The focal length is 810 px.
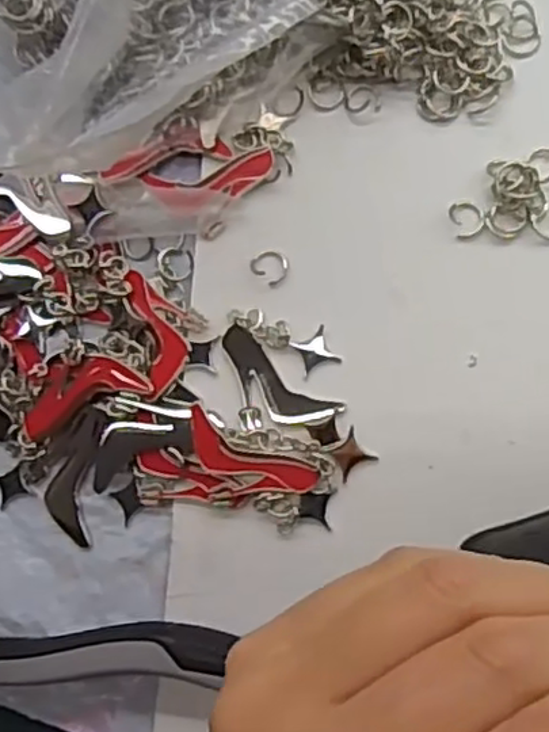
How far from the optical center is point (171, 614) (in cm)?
26.9

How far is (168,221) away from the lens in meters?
0.290

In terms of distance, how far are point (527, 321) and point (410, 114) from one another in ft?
0.272

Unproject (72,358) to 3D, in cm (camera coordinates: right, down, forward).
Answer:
(-6.9, -0.2, 28.2)

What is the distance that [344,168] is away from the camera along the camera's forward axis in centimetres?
28.4

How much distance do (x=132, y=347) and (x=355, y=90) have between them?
118 mm

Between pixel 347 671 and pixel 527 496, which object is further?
pixel 527 496

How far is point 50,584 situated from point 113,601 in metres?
0.023

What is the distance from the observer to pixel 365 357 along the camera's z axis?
27.1 centimetres

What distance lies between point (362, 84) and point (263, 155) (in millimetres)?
43

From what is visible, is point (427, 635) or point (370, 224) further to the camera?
point (370, 224)

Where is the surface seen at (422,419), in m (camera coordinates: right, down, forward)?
(0.049, 0.018, 0.265)

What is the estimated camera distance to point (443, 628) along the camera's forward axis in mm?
140

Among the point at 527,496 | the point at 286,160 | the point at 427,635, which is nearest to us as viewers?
the point at 427,635

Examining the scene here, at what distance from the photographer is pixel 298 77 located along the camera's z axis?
11.34 inches

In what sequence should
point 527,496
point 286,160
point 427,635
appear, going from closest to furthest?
point 427,635 → point 527,496 → point 286,160

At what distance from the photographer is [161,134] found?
0.290 metres

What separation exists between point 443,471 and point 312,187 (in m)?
0.107

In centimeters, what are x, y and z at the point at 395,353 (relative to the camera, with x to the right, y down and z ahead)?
(4.0, -0.4, 27.0)

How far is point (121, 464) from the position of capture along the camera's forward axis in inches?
10.89

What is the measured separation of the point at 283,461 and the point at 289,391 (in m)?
0.024

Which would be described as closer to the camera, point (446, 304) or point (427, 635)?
point (427, 635)

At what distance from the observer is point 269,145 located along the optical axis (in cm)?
28.4
